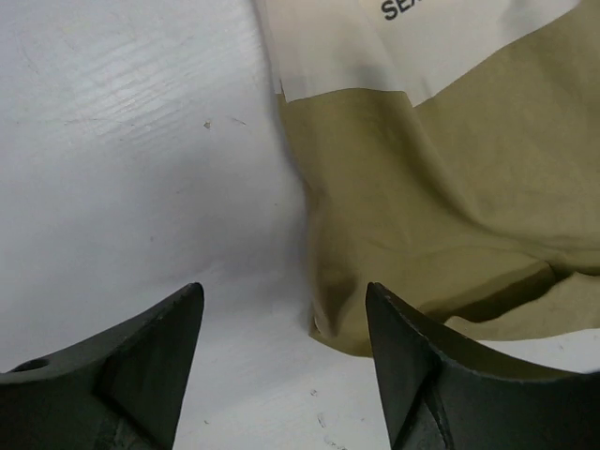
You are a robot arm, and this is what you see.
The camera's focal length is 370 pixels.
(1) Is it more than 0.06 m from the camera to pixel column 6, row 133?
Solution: yep
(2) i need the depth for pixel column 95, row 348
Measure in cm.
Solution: 8.1 cm
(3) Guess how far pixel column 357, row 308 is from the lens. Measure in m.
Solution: 0.183 m
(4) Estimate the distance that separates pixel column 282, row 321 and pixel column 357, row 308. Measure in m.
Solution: 0.039 m
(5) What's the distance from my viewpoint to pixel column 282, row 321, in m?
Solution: 0.187 m
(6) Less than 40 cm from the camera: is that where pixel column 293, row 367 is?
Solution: yep
